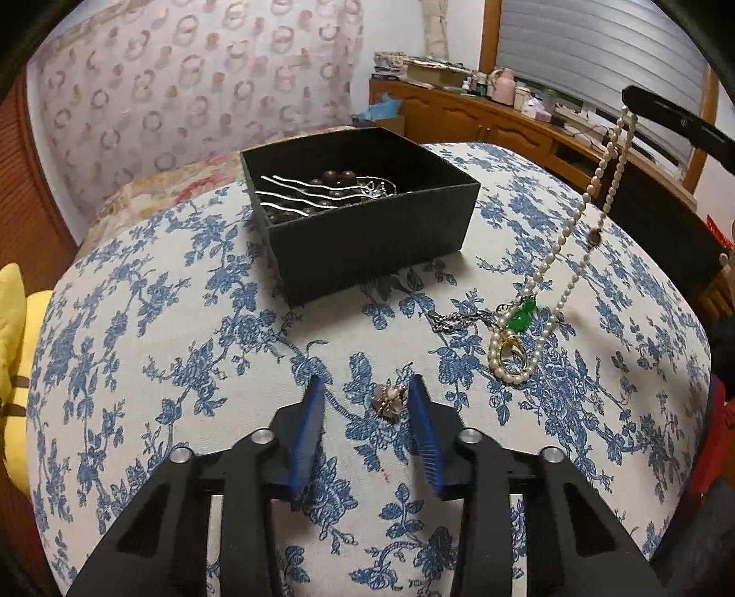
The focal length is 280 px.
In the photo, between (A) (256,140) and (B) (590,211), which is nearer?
(B) (590,211)

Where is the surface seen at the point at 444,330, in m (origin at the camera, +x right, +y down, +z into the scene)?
(0.043, 0.010, 0.153)

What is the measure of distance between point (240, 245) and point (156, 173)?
1.98 metres

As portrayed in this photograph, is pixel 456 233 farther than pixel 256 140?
No

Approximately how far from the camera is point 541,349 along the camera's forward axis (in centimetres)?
14.6

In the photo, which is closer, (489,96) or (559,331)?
(559,331)

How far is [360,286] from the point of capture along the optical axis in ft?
0.56

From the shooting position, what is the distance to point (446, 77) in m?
1.22

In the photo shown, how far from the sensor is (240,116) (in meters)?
1.44

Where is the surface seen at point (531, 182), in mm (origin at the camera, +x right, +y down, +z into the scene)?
(216, -171, 298)

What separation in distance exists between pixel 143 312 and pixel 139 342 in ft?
0.09

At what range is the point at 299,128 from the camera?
1.73m

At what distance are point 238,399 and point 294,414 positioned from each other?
0.05 metres

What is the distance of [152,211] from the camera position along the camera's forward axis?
0.77m

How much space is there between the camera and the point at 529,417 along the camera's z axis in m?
0.12

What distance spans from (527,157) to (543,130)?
179mm

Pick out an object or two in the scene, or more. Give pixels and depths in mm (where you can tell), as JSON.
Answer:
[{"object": "small pinkish brooch", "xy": [389, 398], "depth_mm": 127}, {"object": "green pendant", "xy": [522, 317], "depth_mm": 156}, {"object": "pearl necklace", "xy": [558, 240]}, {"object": "floral tablecloth", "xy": [184, 322], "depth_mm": 151}]

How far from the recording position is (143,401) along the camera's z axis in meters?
0.12
